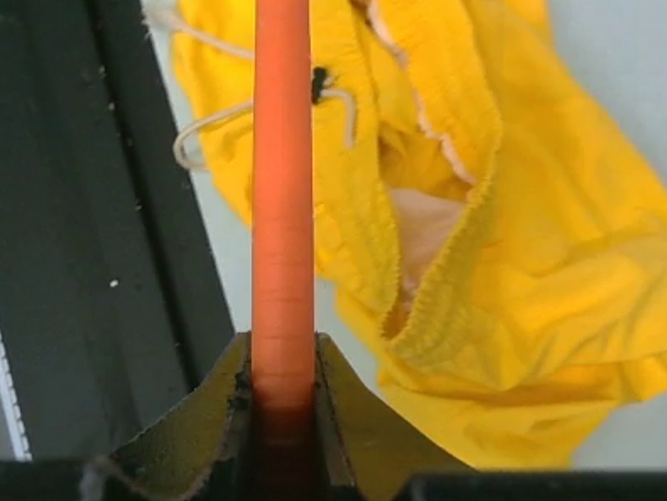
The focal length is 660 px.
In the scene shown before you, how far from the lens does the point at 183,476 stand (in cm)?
7.0

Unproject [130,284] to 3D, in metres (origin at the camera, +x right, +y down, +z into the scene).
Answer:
(-0.143, 0.024, 0.458)

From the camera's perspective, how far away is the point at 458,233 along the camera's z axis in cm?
36.2

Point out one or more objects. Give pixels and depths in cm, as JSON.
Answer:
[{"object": "shorts", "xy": [520, 248], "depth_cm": 40.9}, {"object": "bar", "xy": [284, 166], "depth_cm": 11.7}]

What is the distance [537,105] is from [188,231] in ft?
0.845

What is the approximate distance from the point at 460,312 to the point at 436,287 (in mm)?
27

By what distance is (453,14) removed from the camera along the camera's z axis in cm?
41.5

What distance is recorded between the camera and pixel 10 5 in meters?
0.482

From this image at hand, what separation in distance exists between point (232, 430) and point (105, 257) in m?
0.400

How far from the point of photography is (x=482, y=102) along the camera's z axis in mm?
398

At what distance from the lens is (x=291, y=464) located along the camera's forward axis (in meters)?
0.103

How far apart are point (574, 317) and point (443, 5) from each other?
0.206 metres

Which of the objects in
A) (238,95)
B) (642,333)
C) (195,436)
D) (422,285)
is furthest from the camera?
(238,95)

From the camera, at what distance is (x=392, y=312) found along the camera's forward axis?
0.364m

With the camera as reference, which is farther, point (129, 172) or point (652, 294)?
point (129, 172)

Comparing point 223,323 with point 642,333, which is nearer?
point 642,333

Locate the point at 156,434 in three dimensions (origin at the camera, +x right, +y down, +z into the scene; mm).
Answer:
(-24, 25, 87)

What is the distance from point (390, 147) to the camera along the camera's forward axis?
0.426 meters
